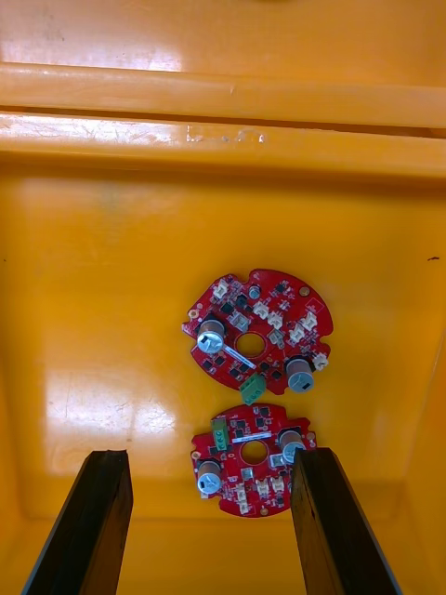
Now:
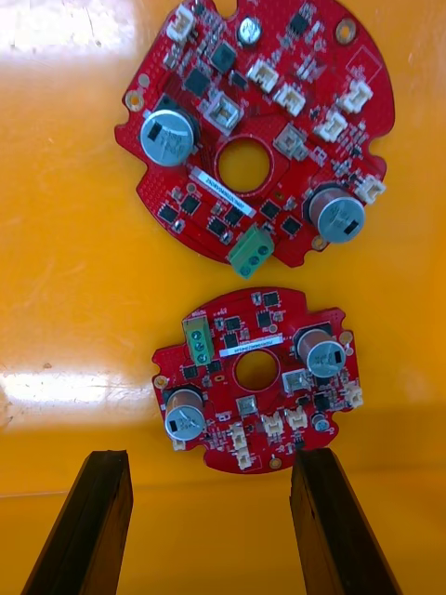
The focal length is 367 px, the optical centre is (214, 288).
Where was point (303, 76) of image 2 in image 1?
[282, 308]
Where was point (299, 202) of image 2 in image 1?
[281, 363]
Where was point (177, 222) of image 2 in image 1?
[212, 369]
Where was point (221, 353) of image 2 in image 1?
[233, 441]
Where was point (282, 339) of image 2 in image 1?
[270, 434]
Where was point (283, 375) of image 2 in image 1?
[270, 456]
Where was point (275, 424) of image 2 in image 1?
[264, 487]
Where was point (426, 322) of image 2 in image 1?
[365, 428]
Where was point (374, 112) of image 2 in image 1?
[321, 325]
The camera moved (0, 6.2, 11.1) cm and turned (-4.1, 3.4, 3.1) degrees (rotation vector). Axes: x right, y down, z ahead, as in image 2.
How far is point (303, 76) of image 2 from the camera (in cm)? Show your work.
Same point in image 1: (282, 308)
Lens distortion: small
Corrected for the turn = (282, 308) rotated by (4.1, -3.4, -3.1) degrees = (260, 279)
Shift in y = 279 − 76 = 203 px
Pixels from centre = 279 − 288 = -9 px
Depth = (focal length × move down − pixels from centre × move ahead) ÷ shift = (367 × 6.2 − (-9) × 11.1) ÷ 203 = (2275.4 − (-99.9)) ÷ 203 = 2375.3 ÷ 203 = 11.7 cm
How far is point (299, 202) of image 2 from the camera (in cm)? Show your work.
Same point in image 1: (281, 363)
Lens distortion: small
Corrected for the turn = (281, 363) rotated by (4.1, -3.4, -3.1) degrees = (261, 332)
Shift in y = 332 − 202 = 130 px
Pixels from centre = 332 − 288 = 44 px
Depth = (focal length × move down − pixels from centre × move ahead) ÷ shift = (367 × 6.2 − 44 × 11.1) ÷ 130 = (2275.4 − 488.4) ÷ 130 = 1787 ÷ 130 = 13.7 cm
